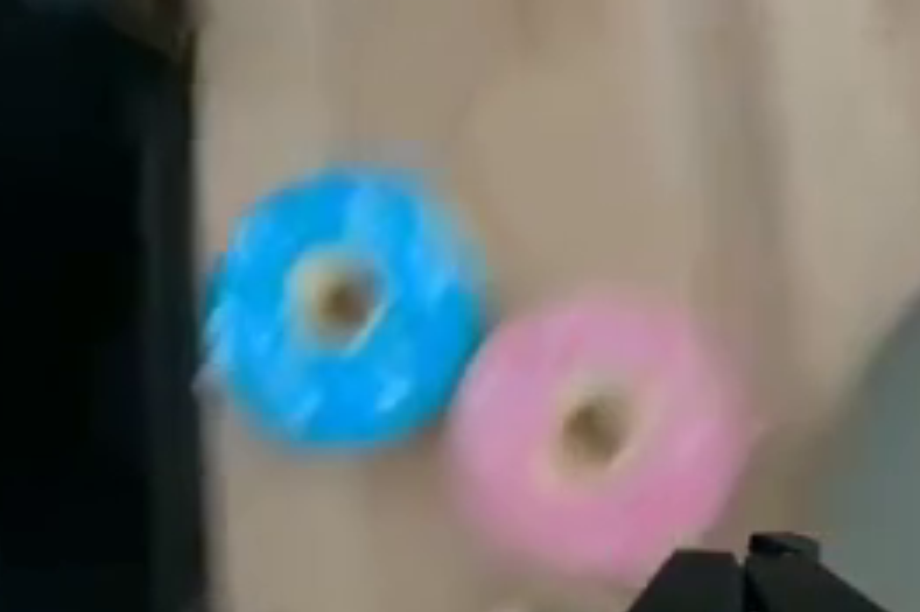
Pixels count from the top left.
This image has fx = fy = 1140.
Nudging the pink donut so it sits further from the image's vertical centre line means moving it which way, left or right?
right

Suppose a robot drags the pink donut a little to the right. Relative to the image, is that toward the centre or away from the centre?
away from the centre

